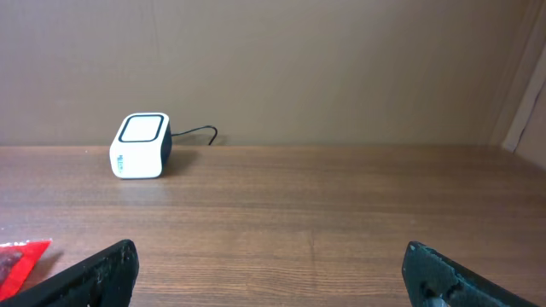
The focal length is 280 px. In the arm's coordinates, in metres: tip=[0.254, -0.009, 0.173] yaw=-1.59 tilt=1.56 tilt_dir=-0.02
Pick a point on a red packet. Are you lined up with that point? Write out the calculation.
Red packet: at (20, 254)
Going straight down, the gripper lands: below the picture
Gap right in the picture ≈ -0.281 m
Gap up in the picture ≈ 0.156 m
Picture right, in the arm's axes = (cos(yaw), sin(yaw)) = (cos(-1.59), sin(-1.59)) = (-0.019, -1.000)
Picture up, in the arm's axes = (-sin(yaw), cos(yaw)) = (1.000, -0.019)
Move = gap right * picture right + gap up * picture up = -0.281 * (-0.019, -1.000) + 0.156 * (1.000, -0.019) = (0.161, 0.278) m
New position = tip + move = (0.254, -0.009) + (0.161, 0.278) = (0.415, 0.269) m
Distance to move = sqrt(0.161^2 + 0.278^2) = 0.321 m
Lined up (within 0.02 m)? 0.321 >= 0.02, so no
